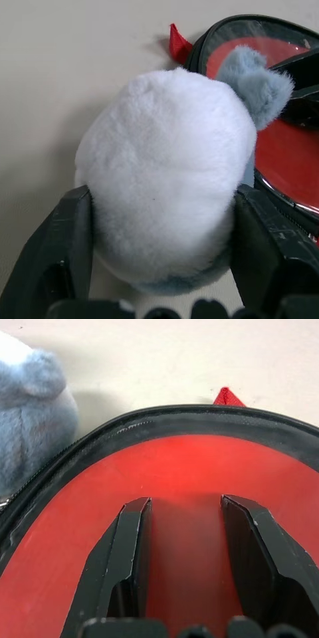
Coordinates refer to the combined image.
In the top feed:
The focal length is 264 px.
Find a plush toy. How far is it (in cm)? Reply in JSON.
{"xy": [165, 186], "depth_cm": 7.6}
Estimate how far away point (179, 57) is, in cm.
17.2
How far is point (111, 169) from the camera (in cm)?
8.4
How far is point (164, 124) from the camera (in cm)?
8.1
